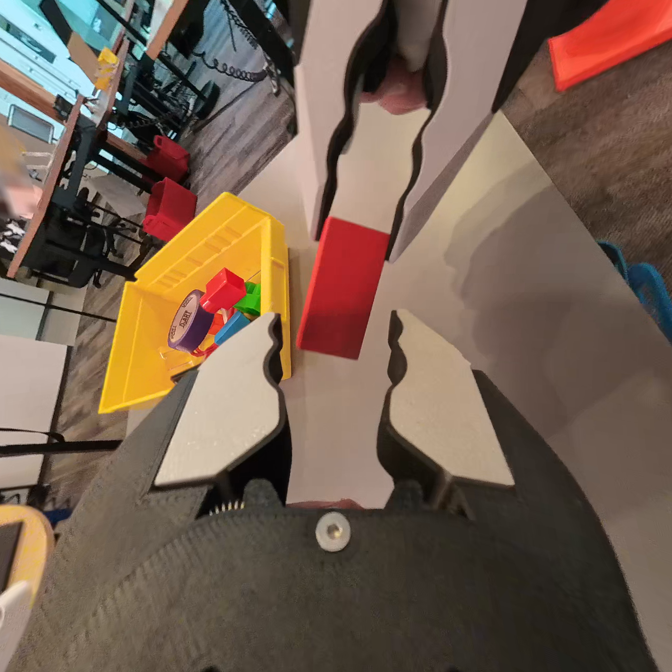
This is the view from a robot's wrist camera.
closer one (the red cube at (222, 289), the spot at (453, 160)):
The spot at (453, 160).
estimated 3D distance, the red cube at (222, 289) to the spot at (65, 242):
293.5 cm.
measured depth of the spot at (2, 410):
312.9 cm.
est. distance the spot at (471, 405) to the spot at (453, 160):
9.3 cm.
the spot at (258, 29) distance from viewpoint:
112.7 cm.
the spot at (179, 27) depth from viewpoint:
109.7 cm.
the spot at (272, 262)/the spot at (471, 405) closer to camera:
The spot at (471, 405).
